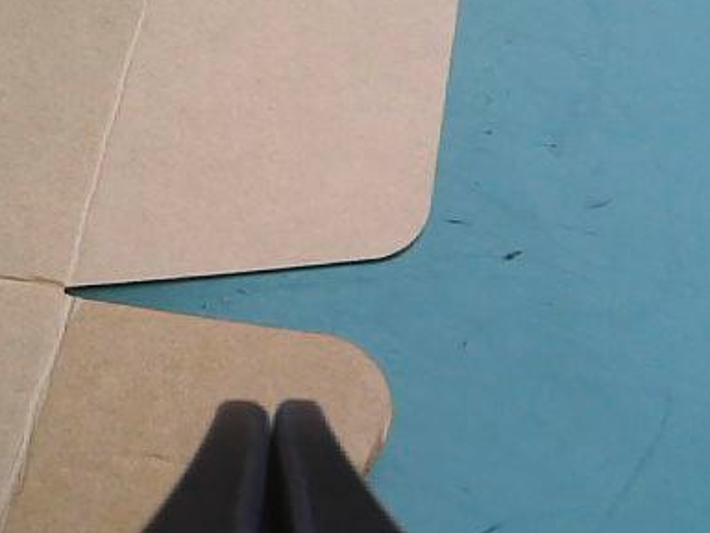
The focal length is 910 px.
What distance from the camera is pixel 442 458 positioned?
0.796 ft

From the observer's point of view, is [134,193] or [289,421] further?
[134,193]

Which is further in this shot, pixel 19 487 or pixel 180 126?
pixel 180 126

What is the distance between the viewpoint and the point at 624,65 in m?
0.305

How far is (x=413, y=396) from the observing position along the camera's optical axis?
0.814 ft

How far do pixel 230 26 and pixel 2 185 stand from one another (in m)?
0.090

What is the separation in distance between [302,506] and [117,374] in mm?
158

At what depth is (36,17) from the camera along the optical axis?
0.929ft

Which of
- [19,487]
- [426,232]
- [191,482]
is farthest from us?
[426,232]

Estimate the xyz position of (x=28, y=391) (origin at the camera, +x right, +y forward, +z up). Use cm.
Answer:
(-8.5, 23.4, -3.3)

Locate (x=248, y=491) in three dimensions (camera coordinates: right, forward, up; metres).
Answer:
(-0.011, 0.094, -0.023)

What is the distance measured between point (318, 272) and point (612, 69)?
122mm

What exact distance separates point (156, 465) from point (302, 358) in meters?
0.047

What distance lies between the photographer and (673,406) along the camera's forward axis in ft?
0.847

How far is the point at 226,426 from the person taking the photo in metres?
0.109

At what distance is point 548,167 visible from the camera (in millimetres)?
284

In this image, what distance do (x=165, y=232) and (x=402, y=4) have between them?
11.4 cm

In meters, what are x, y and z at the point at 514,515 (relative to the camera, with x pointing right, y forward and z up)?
(0.040, 0.239, -0.062)

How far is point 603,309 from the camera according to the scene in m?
0.267

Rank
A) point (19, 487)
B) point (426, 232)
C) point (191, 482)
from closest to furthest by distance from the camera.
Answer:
point (191, 482) < point (19, 487) < point (426, 232)

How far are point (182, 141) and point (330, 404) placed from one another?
92 mm

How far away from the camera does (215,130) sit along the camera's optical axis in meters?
0.275

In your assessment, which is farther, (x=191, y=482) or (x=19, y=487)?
(x=19, y=487)
